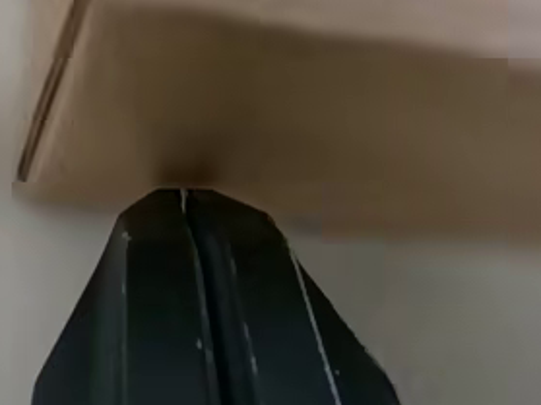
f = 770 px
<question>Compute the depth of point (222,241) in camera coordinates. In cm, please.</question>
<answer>7.1</answer>
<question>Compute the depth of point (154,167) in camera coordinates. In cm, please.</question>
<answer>8.5</answer>
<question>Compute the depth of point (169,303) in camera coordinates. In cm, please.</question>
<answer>6.5</answer>
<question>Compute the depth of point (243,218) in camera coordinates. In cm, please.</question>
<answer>7.5</answer>
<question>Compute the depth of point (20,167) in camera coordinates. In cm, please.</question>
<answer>9.2</answer>
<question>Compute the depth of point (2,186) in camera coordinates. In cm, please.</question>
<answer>9.2</answer>
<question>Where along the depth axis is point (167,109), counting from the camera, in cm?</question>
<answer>7.6</answer>
